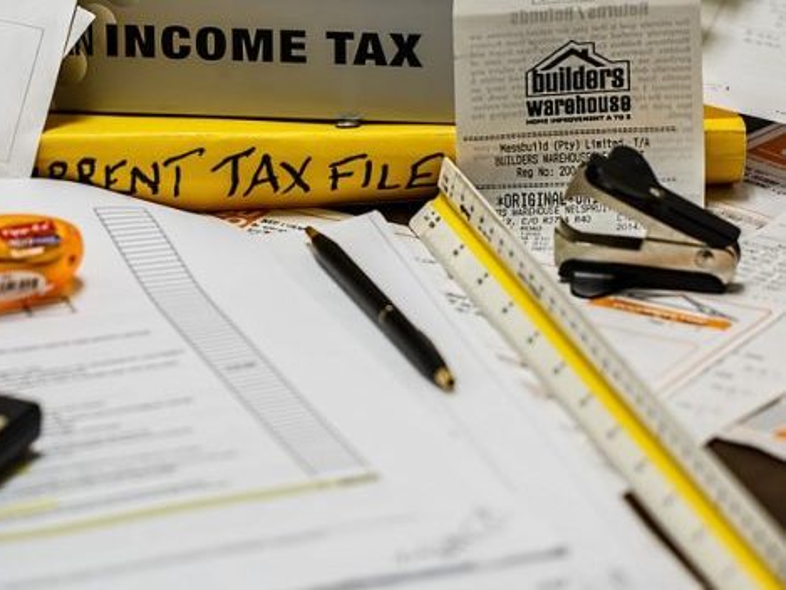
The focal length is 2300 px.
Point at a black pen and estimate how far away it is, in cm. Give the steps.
Location: (381, 310)
Endpoints: (307, 228), (453, 389)
Size in pixels = √((453 - 307)² + (389 - 228)²) = 217 px
Real size ≈ 7.4 cm
Distance from the camera = focal length × real size / size in pixels = 2300 × 7.4 / 217 = 78.4 cm
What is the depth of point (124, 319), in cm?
77.8
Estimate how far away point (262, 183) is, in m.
0.885
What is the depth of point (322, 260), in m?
0.832
